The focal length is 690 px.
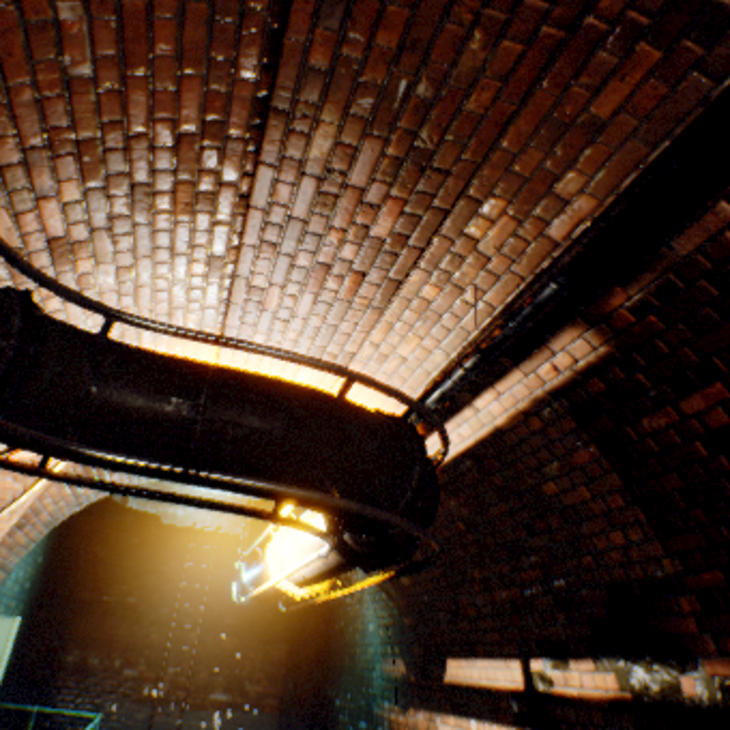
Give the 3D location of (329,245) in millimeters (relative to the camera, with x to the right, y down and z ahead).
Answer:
(-165, -562, 3145)

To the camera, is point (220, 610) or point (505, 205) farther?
point (220, 610)

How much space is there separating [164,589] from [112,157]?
34.9 feet

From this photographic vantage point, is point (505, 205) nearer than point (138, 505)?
Yes

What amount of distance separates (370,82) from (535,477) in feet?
9.23

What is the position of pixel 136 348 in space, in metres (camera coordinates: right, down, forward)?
(-0.86, -0.07, 2.58)

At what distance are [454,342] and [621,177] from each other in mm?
1582

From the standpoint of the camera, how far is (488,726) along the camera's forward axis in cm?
561

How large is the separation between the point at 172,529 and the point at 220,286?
370 inches

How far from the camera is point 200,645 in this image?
11.8 m

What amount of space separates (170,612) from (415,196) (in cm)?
1082

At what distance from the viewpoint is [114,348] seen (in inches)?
98.7

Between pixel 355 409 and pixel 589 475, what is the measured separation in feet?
5.54

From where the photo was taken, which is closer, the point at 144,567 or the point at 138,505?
the point at 144,567

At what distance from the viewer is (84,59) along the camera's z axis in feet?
7.01

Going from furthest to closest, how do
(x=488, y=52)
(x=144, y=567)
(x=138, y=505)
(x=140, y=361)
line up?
(x=138, y=505)
(x=144, y=567)
(x=140, y=361)
(x=488, y=52)

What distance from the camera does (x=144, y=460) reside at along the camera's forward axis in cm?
234

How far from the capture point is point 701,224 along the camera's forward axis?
2.44 metres

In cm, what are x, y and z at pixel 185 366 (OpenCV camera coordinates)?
(-67, -1, 258)

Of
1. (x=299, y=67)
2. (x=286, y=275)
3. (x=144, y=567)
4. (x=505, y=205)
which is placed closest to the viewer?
(x=299, y=67)

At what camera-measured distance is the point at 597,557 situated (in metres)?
4.06

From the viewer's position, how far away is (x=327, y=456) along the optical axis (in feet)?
8.60

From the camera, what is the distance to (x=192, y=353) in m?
4.69
